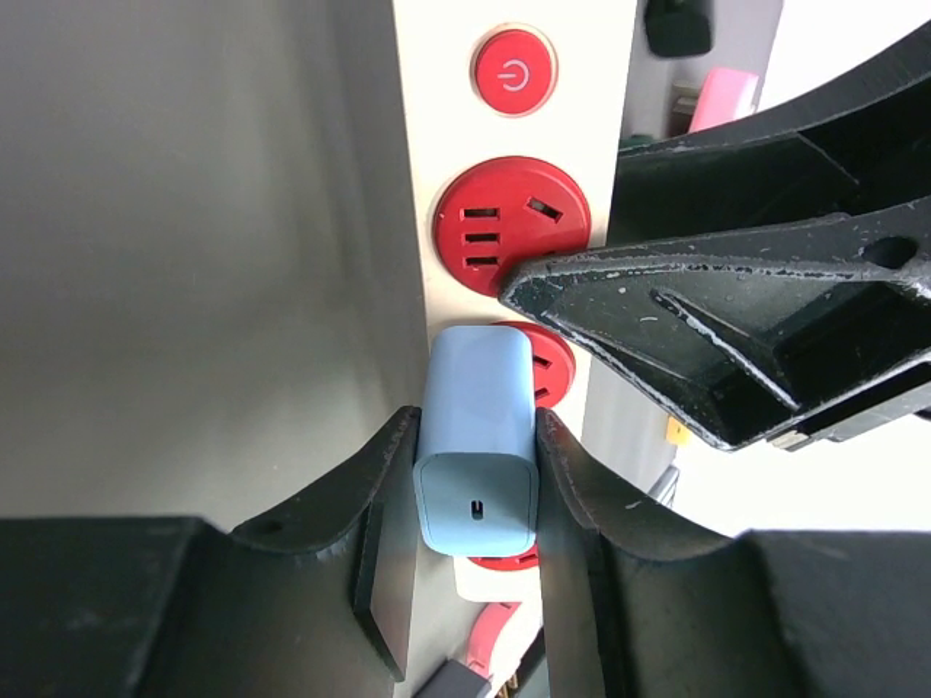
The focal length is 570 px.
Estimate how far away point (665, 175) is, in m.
0.15
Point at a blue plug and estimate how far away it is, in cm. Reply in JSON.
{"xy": [476, 394], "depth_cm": 12.9}
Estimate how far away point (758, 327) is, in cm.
13.5
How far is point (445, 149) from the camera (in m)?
0.12
